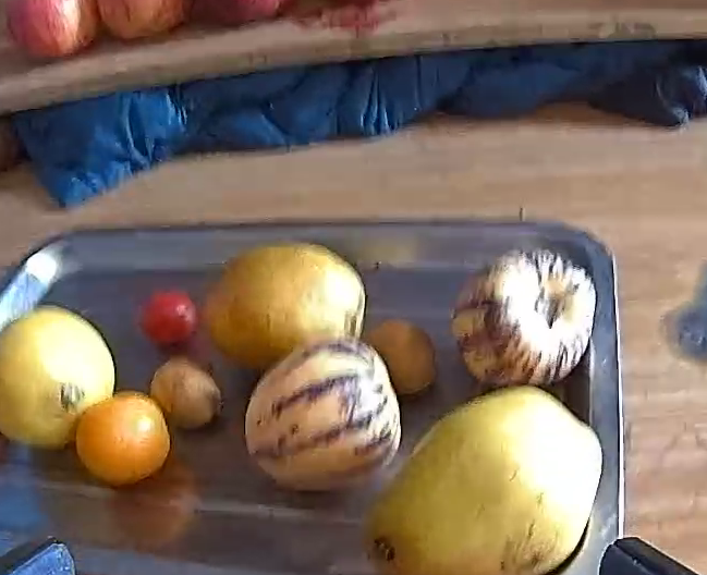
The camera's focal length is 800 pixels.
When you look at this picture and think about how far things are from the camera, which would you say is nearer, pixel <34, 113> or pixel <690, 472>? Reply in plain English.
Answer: Pixel <690, 472>, by the look of it.
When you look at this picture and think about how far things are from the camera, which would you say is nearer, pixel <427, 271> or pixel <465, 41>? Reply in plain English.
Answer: Pixel <427, 271>, by the look of it.
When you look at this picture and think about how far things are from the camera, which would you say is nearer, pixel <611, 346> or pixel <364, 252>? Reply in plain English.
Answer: Pixel <611, 346>, by the look of it.
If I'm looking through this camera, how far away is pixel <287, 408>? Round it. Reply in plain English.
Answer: Close to 26 cm.
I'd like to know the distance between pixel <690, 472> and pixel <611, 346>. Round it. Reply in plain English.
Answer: The distance is about 6 cm.
